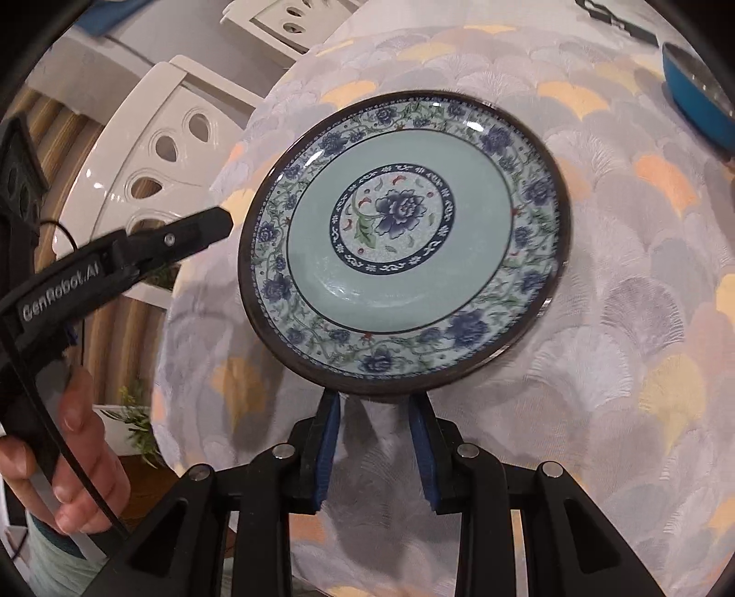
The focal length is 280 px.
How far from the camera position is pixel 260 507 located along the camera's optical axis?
5.5 cm

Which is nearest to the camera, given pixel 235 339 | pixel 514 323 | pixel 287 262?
pixel 514 323

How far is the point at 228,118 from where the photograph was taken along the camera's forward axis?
31.6cm

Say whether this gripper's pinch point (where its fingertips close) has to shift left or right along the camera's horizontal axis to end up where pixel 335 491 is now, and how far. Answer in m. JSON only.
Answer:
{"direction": "left", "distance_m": 0.020}

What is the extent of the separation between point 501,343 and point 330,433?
0.069m

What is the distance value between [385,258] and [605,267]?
0.370 ft

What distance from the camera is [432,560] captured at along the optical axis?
108mm

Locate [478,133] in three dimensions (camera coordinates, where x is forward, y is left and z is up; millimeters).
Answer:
(117, -58, 102)

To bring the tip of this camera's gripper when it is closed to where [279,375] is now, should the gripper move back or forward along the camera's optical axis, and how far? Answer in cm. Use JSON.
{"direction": "forward", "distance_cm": 3.3}

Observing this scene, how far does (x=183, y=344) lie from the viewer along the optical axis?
0.689 feet

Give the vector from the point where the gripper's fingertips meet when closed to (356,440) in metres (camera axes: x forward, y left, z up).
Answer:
(0.008, 0.008, -0.022)

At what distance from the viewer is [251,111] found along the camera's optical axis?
33.8cm

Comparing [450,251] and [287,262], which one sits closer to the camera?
[450,251]

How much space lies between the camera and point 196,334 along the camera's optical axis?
0.667ft

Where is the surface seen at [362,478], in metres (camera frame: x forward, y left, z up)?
(0.132, 0.004, -0.079)

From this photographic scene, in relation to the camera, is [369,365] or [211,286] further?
[211,286]

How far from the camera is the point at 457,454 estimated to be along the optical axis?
75 millimetres

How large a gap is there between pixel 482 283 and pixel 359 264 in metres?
0.061

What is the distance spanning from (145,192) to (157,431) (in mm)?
320

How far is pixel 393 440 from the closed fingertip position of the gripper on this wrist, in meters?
0.022

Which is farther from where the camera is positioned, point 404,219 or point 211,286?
point 211,286

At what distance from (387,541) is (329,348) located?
0.357ft

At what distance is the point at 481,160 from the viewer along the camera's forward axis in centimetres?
11.8

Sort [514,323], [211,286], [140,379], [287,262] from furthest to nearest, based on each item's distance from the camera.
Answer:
1. [140,379]
2. [211,286]
3. [287,262]
4. [514,323]

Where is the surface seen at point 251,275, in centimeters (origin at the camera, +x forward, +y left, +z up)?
(15.2, 6.8, 2.9)

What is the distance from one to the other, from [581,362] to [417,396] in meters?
0.078

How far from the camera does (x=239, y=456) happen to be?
166mm
